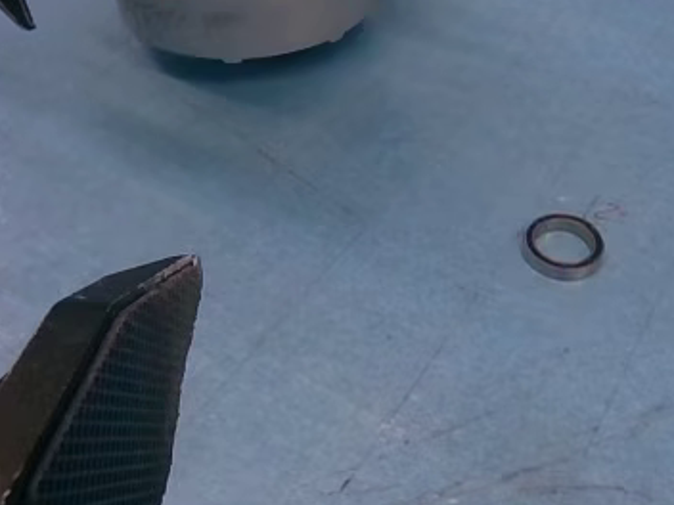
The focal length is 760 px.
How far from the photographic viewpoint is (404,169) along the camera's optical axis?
0.24m

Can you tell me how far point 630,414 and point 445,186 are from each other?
3.43 inches

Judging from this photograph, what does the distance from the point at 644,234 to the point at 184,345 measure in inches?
6.25

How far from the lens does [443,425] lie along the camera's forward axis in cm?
17.6

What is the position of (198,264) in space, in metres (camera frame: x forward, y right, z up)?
(0.102, -0.018, -0.002)

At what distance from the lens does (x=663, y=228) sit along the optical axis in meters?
0.21

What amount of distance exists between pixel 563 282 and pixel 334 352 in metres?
0.07

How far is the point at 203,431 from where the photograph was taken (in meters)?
0.18

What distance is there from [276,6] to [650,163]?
0.13 m

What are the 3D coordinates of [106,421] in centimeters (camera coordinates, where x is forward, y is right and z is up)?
(7.4, -2.2, -1.6)

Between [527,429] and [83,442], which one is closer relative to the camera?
[83,442]

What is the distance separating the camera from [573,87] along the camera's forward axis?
0.26 meters

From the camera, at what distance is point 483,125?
0.25 m

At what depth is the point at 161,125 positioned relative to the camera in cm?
25.4

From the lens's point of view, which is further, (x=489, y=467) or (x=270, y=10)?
(x=270, y=10)

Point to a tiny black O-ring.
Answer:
[561,247]

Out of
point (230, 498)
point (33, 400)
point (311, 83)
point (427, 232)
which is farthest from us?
point (311, 83)

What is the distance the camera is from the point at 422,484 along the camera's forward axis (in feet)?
0.55
